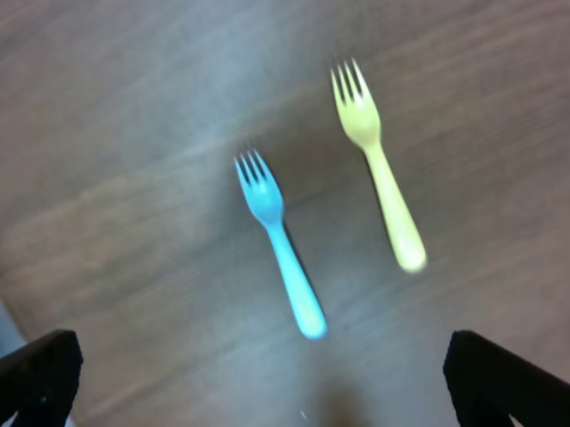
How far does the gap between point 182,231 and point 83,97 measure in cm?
11.8

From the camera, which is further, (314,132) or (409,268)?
(409,268)

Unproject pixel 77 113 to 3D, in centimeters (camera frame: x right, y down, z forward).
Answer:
(-14.6, -7.1, 26.1)

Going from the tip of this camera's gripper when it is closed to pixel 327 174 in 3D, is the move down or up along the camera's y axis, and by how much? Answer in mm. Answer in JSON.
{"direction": "up", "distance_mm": 63}

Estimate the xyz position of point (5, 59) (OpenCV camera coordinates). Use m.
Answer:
(-0.191, -0.105, 0.247)

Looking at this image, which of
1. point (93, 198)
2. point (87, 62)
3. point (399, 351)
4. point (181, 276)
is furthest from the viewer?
point (399, 351)

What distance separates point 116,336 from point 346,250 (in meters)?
0.203

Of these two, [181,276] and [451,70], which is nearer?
[451,70]

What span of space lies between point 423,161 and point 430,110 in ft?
0.118

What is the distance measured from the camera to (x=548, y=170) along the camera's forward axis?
294mm

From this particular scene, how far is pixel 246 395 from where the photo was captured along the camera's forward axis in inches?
13.31

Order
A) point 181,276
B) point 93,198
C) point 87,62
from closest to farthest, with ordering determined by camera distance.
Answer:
point 87,62, point 93,198, point 181,276

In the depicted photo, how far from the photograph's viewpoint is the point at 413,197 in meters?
0.293

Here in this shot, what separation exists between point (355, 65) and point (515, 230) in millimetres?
177

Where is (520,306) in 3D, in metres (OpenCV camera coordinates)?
(0.191, 0.076, 0.327)

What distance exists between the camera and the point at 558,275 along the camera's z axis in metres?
0.320

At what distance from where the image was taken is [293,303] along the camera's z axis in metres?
0.305

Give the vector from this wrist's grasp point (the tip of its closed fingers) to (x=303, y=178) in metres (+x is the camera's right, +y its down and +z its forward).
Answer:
(0.020, -0.060, 0.189)

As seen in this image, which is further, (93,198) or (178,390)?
(178,390)

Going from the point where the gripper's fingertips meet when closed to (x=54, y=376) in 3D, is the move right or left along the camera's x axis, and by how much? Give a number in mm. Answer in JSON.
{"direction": "left", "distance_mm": 44}

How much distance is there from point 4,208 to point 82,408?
192 millimetres

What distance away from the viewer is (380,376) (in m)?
0.340

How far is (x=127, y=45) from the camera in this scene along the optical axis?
25.0cm

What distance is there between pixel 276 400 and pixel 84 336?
0.175 metres

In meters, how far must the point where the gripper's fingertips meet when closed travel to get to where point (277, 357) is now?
0.250

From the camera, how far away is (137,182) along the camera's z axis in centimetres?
27.8

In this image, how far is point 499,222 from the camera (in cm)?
30.4
